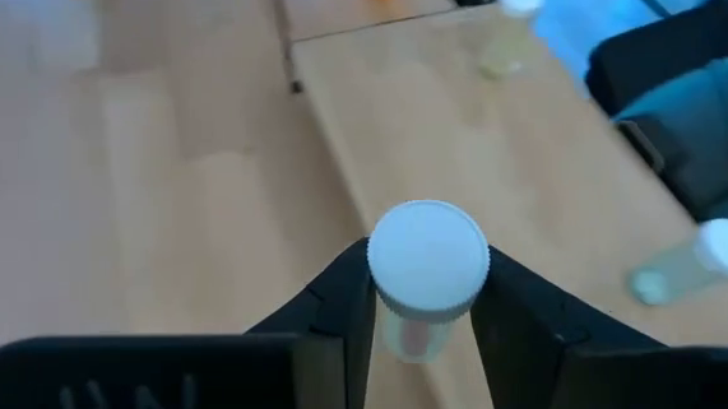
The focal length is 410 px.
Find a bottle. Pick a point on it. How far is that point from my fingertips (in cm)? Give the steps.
Where the fingertips would meet: at (426, 261), depth ≈ 11.0 cm
Bottle: at (429, 249), depth ≈ 9.1 cm
Ahead = object depth - fingertip depth = 9.1 - 11.0 = -1.9 cm
Right of the fingertips ≈ -0.1 cm
Down from the fingertips ≈ -0.6 cm
Distance = √(ahead² + right² + down²) = √((-1.9)² + (-0.1)² + (-0.6)²) = 2.0 cm
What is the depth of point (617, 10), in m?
1.858
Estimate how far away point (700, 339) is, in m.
0.224
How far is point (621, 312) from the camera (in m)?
0.227
